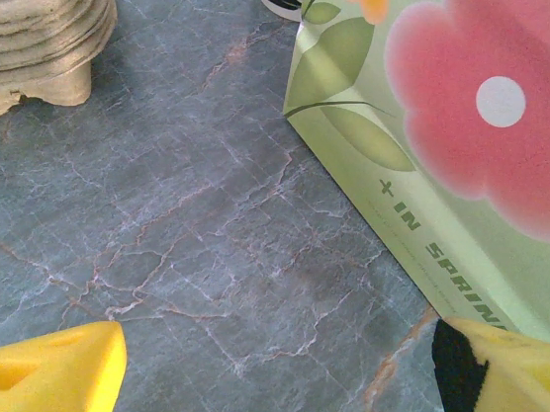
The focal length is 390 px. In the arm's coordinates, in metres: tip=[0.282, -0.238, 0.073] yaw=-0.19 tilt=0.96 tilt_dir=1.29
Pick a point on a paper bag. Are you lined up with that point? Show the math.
Paper bag: at (474, 136)
Spot straight below the gripper: (258, 366)
Error right in the image ≈ 0.051 m
Error up in the image ≈ 0.047 m
Image right, in the arm's axes = (cos(yaw), sin(yaw)) = (cos(-0.19), sin(-0.19)) = (0.982, -0.189)
Image up, in the arm's axes = (-sin(yaw), cos(yaw)) = (0.189, 0.982)
Move = error right · image right + error up · image up = 0.051 · (0.982, -0.189) + 0.047 · (0.189, 0.982) = (0.059, 0.037) m
Target = tip + move = (0.282, -0.238) + (0.059, 0.037) = (0.341, -0.201) m
Length of the move = √(0.059² + 0.037²) = 0.070 m
Lined up (within 0.02 m)? 0.070 ≥ 0.02, so no
